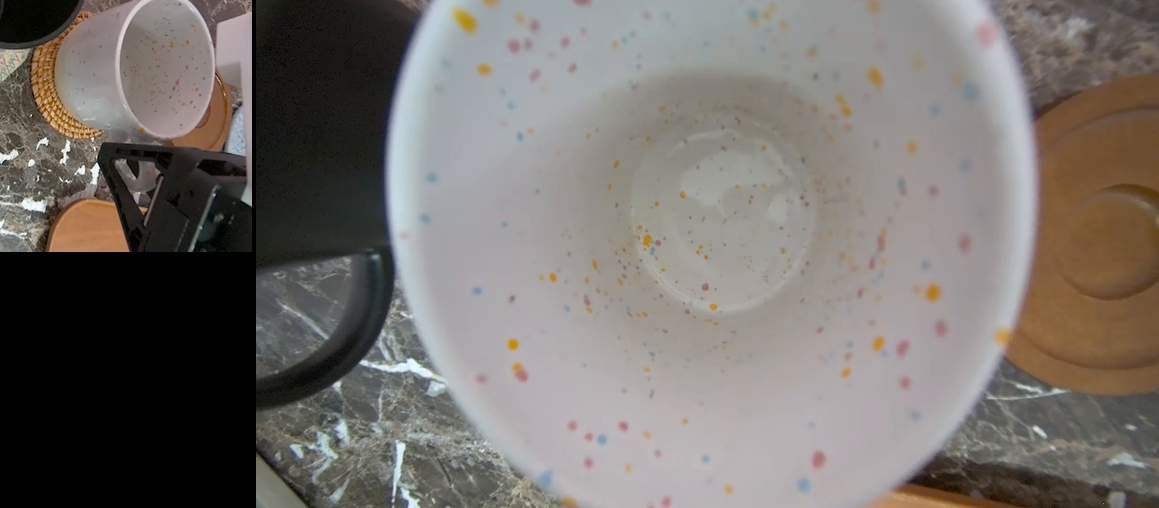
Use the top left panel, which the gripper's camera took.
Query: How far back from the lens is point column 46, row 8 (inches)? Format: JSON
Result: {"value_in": 7.2}
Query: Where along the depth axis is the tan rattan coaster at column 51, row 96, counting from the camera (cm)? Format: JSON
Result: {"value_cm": 27.0}
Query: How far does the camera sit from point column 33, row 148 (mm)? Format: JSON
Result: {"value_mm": 268}
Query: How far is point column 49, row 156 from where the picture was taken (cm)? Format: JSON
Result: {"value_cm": 27.9}
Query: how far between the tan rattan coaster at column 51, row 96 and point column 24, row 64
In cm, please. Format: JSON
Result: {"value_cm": 3.3}
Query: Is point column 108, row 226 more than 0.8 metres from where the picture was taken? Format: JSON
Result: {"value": false}
